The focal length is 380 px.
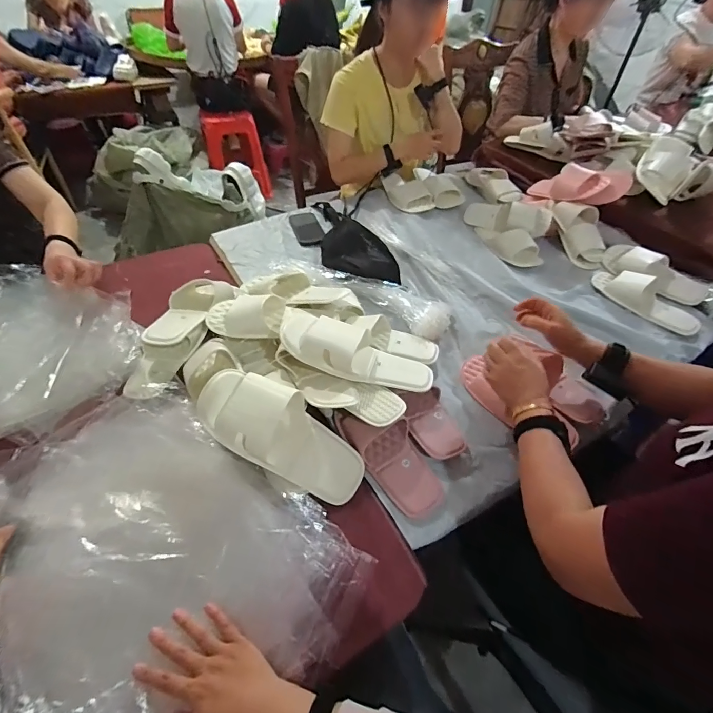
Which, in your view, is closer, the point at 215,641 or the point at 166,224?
the point at 215,641

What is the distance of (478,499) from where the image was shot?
575 millimetres

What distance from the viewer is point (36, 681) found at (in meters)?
0.40

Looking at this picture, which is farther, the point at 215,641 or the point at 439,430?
the point at 439,430

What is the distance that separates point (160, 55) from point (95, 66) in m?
0.34

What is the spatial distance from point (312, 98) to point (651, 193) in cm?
111.8

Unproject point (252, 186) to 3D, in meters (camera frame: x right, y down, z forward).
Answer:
(-0.341, -0.556, 1.243)

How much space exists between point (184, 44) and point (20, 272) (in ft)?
5.53

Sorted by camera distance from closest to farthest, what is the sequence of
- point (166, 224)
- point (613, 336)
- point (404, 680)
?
1. point (404, 680)
2. point (613, 336)
3. point (166, 224)

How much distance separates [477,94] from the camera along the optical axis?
1666mm

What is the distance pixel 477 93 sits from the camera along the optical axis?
1.66 m

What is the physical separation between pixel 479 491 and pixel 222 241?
869 millimetres

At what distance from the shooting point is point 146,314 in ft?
2.75

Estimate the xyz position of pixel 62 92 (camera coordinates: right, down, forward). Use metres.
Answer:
(-1.531, -1.374, 1.973)

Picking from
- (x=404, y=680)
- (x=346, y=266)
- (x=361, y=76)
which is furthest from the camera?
(x=361, y=76)

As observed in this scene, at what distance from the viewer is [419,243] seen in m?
1.00

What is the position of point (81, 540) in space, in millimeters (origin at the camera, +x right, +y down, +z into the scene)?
(-359, 240, 495)

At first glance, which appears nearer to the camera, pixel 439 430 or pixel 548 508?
pixel 548 508

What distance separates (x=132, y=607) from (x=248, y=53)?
2.70 m

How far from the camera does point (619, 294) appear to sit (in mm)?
829

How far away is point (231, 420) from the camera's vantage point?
21.98 inches

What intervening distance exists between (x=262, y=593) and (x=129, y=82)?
262.4 centimetres

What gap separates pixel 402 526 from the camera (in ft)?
1.81
